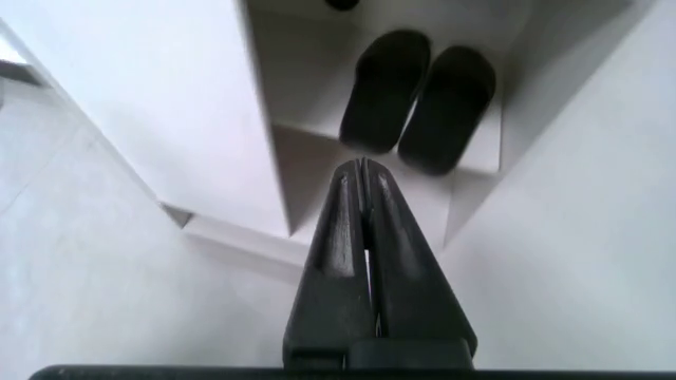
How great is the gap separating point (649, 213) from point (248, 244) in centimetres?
68.1

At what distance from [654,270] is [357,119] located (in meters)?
0.323

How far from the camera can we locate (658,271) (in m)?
0.218

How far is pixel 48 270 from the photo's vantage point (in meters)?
0.763

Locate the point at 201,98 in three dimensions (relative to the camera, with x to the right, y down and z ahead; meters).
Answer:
(-0.143, -0.098, 0.374)

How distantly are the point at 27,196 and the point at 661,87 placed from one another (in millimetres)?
1150

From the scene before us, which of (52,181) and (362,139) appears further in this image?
(52,181)

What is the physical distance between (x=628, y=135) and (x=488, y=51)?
1.191 ft

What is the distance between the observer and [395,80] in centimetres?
47.4

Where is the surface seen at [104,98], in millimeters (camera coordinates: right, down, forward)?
(-281, -111, 423)

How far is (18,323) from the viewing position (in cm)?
71.1

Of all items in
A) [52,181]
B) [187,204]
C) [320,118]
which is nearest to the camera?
[320,118]

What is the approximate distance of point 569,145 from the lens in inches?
10.78

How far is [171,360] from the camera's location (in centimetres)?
67.3

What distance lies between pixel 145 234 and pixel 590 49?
865mm

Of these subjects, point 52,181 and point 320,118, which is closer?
point 320,118

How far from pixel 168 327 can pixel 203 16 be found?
647 millimetres

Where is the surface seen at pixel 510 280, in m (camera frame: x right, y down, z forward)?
(0.194, 0.100, 0.375)

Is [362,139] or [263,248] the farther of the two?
[263,248]

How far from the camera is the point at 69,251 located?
784 mm

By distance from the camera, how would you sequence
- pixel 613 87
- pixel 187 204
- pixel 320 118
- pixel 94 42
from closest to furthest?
pixel 613 87, pixel 94 42, pixel 320 118, pixel 187 204

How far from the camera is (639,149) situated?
0.718 ft

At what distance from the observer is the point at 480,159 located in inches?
17.29
